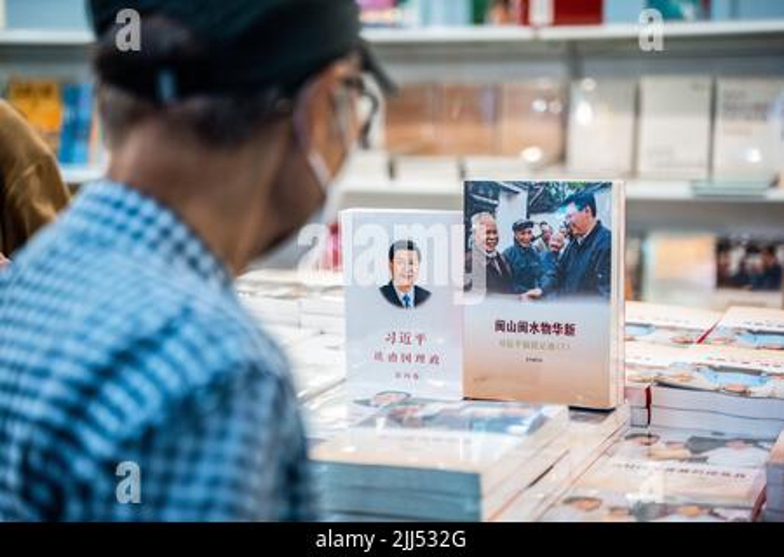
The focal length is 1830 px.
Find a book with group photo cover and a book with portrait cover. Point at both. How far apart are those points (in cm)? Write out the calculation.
Book with group photo cover: pixel (669, 479), depth ≈ 168.0 cm
Book with portrait cover: pixel (438, 458), depth ≈ 149.5 cm
Difference across the image ≈ 22.1 cm
Depth difference = 168.0 − 149.5 = 18.5 cm
Total distance = √(difference across the image² + depth difference²) = √(22.1² + 18.5²) = 28.8 cm
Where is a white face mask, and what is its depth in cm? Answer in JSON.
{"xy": [323, 166], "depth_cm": 133.4}
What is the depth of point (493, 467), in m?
1.478
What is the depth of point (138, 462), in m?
1.176
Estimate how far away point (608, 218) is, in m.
1.766
